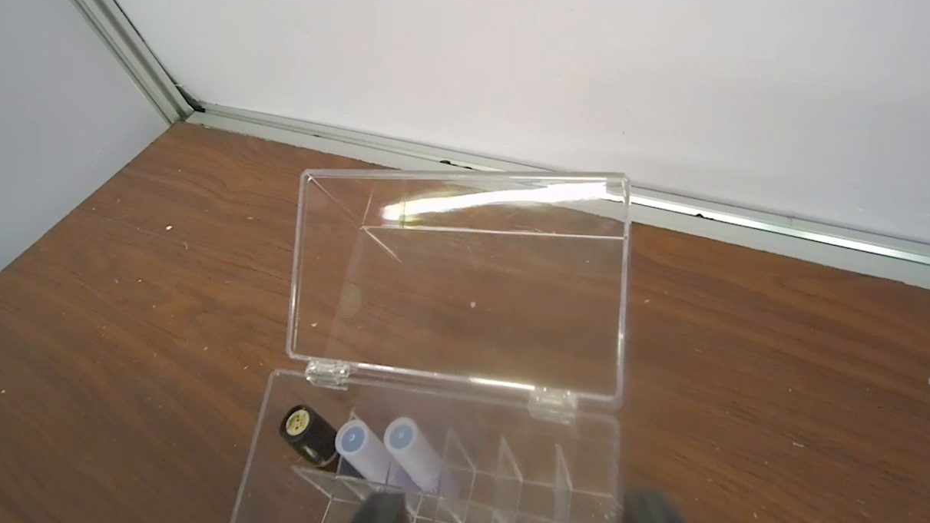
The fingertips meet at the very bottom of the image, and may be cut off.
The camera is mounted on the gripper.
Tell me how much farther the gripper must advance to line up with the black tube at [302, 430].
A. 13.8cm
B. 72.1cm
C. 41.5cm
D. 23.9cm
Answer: A
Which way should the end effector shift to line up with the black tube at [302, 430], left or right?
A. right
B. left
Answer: B
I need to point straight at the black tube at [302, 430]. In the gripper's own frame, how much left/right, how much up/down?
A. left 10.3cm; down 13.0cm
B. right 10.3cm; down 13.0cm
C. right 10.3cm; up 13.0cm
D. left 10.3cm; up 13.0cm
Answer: A
